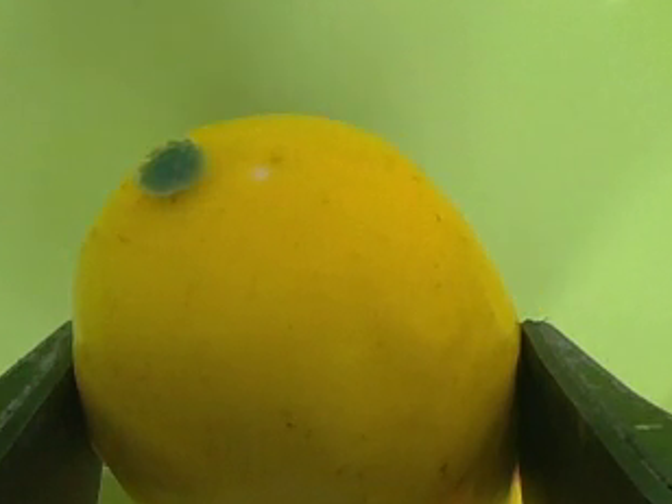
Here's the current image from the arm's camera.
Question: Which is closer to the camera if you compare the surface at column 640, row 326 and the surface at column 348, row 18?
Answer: the surface at column 348, row 18

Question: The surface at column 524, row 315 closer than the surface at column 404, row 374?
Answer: no

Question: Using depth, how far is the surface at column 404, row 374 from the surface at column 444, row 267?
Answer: 0.015 m

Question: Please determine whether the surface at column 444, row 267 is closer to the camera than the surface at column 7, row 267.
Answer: yes

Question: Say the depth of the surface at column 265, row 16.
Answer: 0.195 m

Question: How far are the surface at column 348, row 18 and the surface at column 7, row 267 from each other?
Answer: 0.087 m

